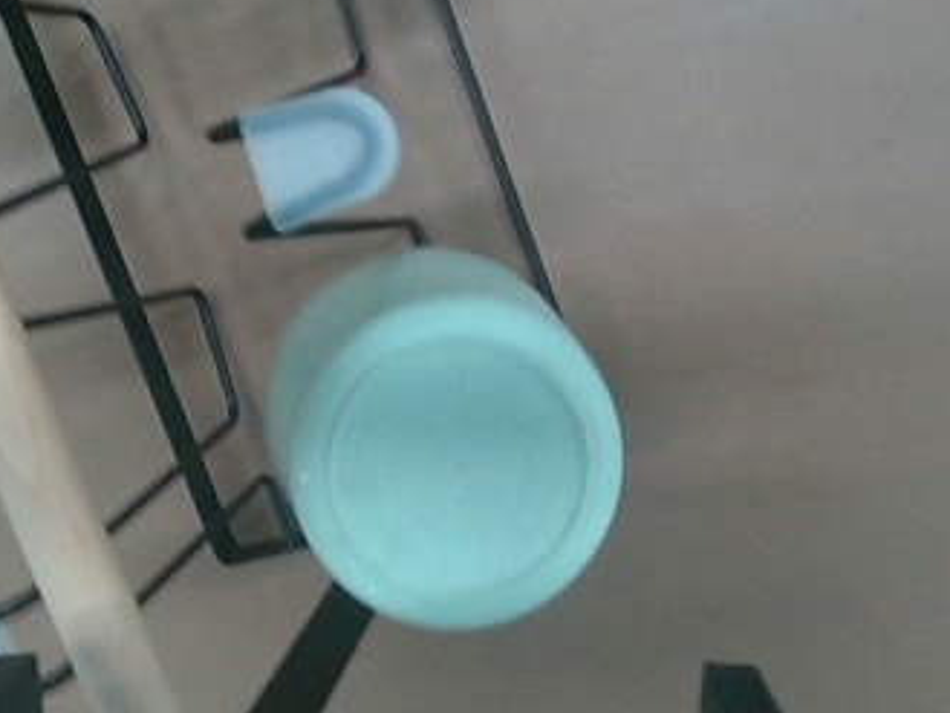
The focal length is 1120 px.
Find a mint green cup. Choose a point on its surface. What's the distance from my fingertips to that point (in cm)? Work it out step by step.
Where the fingertips would meet: at (381, 688), depth: about 16.4 cm
Mint green cup: at (443, 428), depth: about 20.6 cm
Ahead = object depth - fingertip depth = 20.6 - 16.4 = 4.2 cm
Right of the fingertips: about 0.9 cm
Down from the fingertips: about -3.3 cm
Straight-line distance = sqrt(ahead^2 + right^2 + down^2) = sqrt(4.2^2 + 0.9^2 + (-3.3)^2) = 5.4 cm
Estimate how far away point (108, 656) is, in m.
0.17
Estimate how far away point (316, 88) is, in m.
0.33
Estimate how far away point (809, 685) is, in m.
0.34
